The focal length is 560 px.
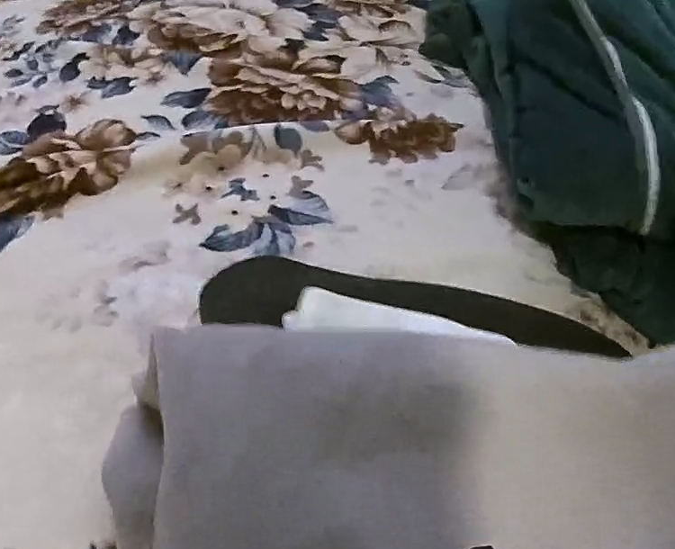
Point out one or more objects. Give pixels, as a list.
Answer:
- black cloth (272, 291)

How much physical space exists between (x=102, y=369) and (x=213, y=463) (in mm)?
212

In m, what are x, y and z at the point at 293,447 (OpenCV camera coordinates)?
(-0.012, 0.049, 0.150)

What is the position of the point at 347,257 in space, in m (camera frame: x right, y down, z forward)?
(0.008, -0.013, 0.415)

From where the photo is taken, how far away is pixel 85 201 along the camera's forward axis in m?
0.408

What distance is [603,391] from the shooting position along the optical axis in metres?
0.181

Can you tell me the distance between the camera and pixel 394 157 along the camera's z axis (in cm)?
49.0

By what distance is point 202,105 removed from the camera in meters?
0.497

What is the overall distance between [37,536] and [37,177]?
0.299 m

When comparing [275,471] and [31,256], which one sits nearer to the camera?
[275,471]

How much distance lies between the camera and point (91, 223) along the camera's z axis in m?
0.394

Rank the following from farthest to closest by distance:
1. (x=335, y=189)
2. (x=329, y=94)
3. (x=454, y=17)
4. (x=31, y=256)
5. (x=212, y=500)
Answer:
(x=454, y=17) > (x=329, y=94) > (x=335, y=189) > (x=31, y=256) > (x=212, y=500)

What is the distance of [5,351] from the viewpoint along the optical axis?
12.47 inches

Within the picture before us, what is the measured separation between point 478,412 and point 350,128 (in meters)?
0.382

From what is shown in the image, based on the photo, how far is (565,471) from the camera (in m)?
0.159

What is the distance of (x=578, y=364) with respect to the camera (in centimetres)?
18.9

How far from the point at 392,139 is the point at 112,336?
308 millimetres

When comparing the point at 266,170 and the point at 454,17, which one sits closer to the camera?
the point at 266,170
